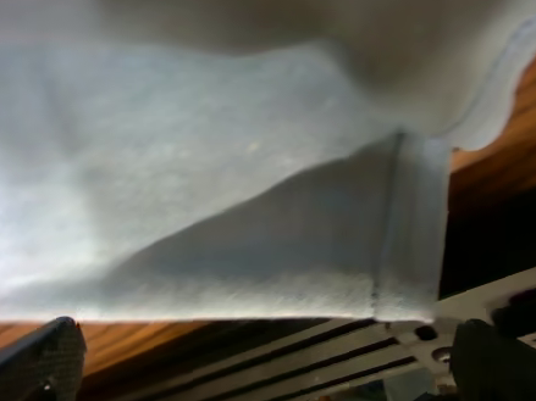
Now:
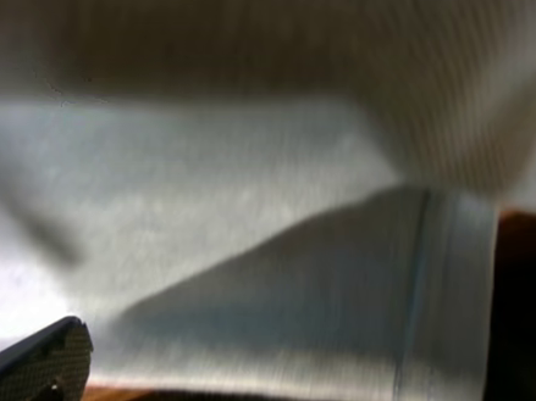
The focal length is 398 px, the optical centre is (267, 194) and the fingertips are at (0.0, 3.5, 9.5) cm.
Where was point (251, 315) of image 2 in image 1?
[253, 251]
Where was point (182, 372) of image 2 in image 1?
[196, 304]
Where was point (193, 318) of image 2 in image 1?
[204, 256]
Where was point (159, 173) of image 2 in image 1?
[185, 124]
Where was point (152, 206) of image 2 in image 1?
[175, 154]
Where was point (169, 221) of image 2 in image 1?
[189, 168]
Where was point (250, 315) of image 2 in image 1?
[253, 251]
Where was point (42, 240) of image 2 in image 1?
[85, 187]
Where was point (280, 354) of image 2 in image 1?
[281, 280]
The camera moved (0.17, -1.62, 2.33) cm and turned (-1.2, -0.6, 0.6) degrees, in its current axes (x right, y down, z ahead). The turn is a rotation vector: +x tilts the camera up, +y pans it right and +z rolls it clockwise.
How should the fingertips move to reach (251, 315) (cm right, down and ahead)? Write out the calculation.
Match in image 1: (253, 251)
Lens distortion: small
With the camera's turn undone = (253, 251) rotated by (1.2, 0.6, -0.6) degrees = (258, 243)
Parallax in y = 243 - 315 = -72 px
Pixels from centre = 243 - 194 = 49 px
Depth = (focal length * move down - pixels from centre * move ahead) / parallax = (398 * (-1.62) - 49 * 2.33) / (-72) = (-644.76 - 114.17) / (-72) = -758.93 / (-72) = 10.5 cm
Right of the camera = (x - centre x) * depth / focal length = (251 - 267) * 10.5 / 398 = -0.4 cm
Down from the camera = (y - centre y) * depth / focal length = (315 - 194) * 10.5 / 398 = 3.2 cm
From the fingertips = (right, down, depth) - fingertips = (-0.4, 3.2, 10.5) - (0.0, 3.5, 9.5) = (-0.4, -0.3, 1.0) cm
Between the fingers? maybe
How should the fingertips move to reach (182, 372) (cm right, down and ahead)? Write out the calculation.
Match in image 1: (196, 304)
Lens distortion: small
With the camera's turn undone = (196, 304) rotated by (1.2, 0.6, -0.6) degrees = (202, 296)
Parallax in y = 296 - 372 = -76 px
Pixels from centre = 296 - 194 = 102 px
Depth = (focal length * move down - pixels from centre * move ahead) / parallax = (398 * (-1.62) - 102 * 2.33) / (-76) = (-644.76 - 237.66) / (-76) = -882.42 / (-76) = 11.6 cm
Right of the camera = (x - centre x) * depth / focal length = (182 - 267) * 11.6 / 398 = -2.5 cm
Down from the camera = (y - centre y) * depth / focal length = (372 - 194) * 11.6 / 398 = 5.2 cm
From the fingertips = (right, down, depth) - fingertips = (-2.5, 5.2, 11.6) - (0.0, 3.5, 9.5) = (-2.5, 1.7, 2.1) cm
Between the fingers? no
